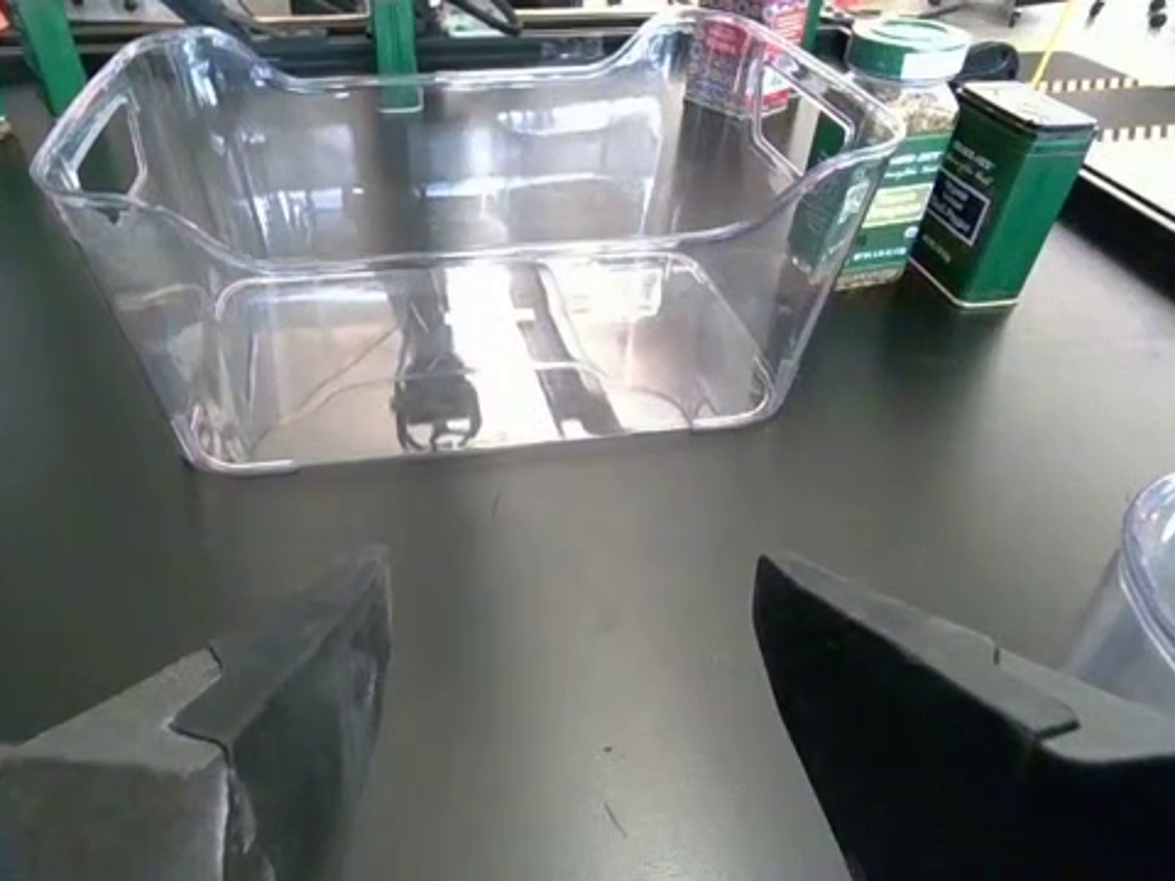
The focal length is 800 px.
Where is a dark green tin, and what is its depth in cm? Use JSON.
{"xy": [1024, 138], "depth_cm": 32.3}
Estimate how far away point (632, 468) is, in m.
0.29
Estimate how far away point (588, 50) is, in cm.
67.0
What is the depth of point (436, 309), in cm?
24.7
